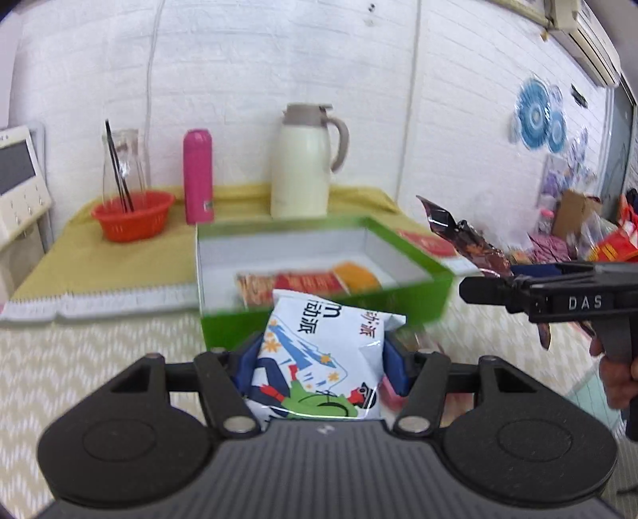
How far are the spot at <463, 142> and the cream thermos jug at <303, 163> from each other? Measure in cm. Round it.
59 centimetres

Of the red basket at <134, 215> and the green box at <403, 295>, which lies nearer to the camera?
the green box

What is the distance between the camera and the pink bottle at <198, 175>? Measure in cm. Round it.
54 centimetres

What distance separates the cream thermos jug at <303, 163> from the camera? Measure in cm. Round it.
59 centimetres

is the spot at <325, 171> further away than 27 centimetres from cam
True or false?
true

